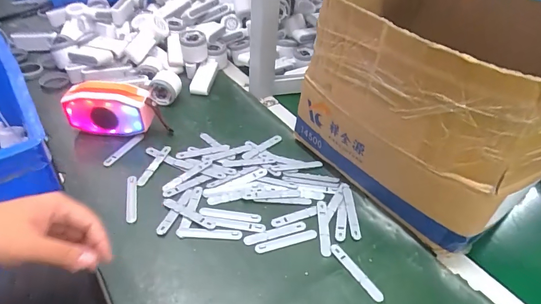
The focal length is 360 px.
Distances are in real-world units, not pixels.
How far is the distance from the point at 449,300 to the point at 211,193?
37.2cm

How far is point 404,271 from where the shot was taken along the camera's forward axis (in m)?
0.501

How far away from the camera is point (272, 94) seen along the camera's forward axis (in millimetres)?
812

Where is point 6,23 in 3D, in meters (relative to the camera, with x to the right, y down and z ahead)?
(-0.748, -0.365, 1.023)

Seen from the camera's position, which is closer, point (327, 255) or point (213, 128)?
point (327, 255)

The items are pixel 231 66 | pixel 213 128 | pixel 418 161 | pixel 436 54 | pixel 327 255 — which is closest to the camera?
pixel 436 54

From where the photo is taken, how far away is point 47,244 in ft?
1.197

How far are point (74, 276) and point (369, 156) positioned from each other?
0.454 m

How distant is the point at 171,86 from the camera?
735mm

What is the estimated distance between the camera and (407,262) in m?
0.510

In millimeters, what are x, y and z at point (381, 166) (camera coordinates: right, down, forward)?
(158, 21, 511)

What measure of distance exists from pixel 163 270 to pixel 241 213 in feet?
0.454

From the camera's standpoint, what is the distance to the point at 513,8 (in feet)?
1.923

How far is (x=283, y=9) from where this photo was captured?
0.865m

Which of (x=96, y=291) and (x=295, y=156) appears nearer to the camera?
(x=96, y=291)

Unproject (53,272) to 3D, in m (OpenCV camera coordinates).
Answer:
(-0.304, 0.169, 0.506)

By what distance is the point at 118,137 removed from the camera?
66.0 cm

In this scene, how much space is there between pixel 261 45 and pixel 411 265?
0.638 metres

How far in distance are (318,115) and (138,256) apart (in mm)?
340

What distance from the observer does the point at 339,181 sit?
0.608 metres

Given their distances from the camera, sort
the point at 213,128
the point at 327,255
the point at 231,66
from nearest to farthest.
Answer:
the point at 327,255 → the point at 213,128 → the point at 231,66

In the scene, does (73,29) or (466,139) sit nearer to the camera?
(466,139)

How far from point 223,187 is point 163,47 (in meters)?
0.436
